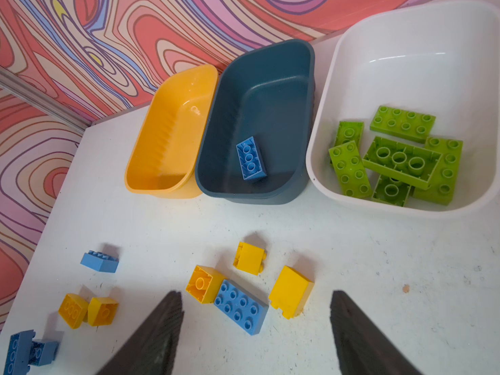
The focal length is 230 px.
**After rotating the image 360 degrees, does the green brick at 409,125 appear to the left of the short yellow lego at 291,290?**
no

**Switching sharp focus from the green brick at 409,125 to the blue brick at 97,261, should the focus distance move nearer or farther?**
farther

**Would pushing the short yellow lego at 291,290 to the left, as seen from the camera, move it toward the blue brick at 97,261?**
yes

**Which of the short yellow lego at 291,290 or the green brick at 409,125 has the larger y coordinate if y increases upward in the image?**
the green brick

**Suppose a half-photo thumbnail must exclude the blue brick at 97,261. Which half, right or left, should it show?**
right

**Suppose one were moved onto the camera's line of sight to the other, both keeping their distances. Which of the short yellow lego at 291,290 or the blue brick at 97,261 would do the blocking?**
the short yellow lego

